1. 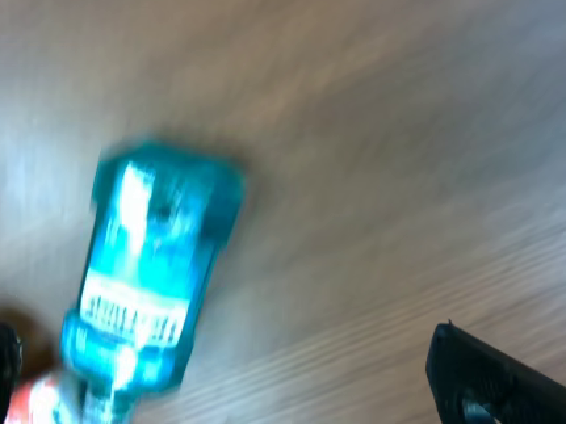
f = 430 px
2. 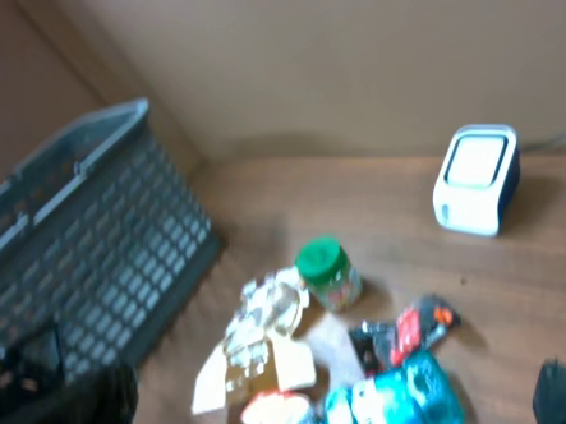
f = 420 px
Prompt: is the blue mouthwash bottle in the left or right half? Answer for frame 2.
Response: Right.

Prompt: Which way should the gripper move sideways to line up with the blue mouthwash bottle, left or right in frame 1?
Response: Left.

